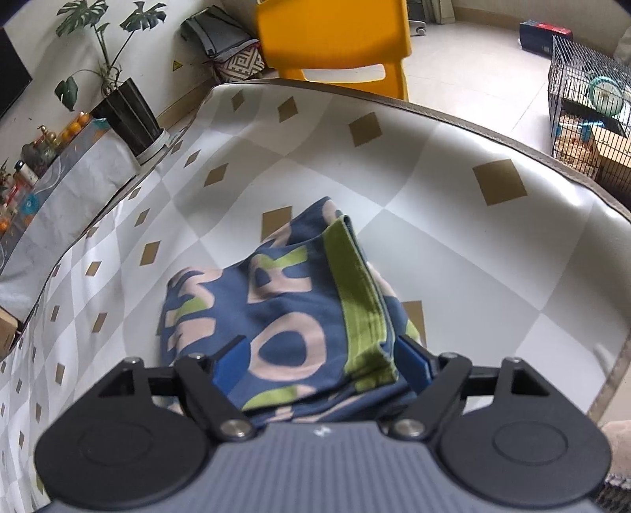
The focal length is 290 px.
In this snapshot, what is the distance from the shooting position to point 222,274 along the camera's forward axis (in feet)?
1.006

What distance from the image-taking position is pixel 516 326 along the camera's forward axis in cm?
20.0

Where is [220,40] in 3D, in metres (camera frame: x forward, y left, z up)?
(1.253, 0.598, 1.372)

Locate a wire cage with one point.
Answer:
[587,110]

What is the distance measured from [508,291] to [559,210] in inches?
3.64

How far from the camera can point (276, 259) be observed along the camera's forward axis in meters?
0.291

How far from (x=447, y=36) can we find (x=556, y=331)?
192.3cm

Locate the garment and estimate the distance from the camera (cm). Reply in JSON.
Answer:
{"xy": [284, 308], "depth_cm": 25.5}

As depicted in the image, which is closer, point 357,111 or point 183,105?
point 357,111

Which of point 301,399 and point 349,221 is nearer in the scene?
point 301,399

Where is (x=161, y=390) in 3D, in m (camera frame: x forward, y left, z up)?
(0.081, 0.053, -0.039)

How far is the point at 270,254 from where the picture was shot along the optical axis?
295mm

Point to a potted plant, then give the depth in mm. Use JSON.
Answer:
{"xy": [126, 114], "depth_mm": 1109}

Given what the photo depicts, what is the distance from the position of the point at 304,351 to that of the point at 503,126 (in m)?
0.910

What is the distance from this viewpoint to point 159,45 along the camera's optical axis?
1175mm

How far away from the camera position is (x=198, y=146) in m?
0.596

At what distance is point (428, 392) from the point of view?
0.227ft

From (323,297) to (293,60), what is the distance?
1.481ft

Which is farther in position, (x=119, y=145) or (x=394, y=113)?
(x=119, y=145)

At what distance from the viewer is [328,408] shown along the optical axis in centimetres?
19.9
